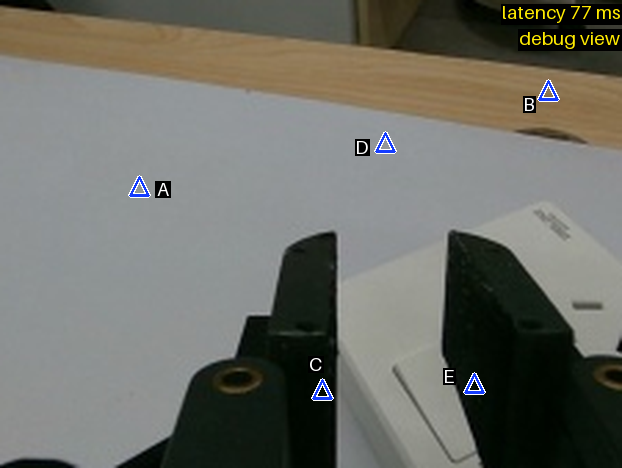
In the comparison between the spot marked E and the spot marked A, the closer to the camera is the spot marked E.
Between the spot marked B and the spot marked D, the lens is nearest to the spot marked D.
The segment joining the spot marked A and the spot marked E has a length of 202 mm.
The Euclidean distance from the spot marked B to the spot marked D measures 117 mm.
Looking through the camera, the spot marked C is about 76 mm away.
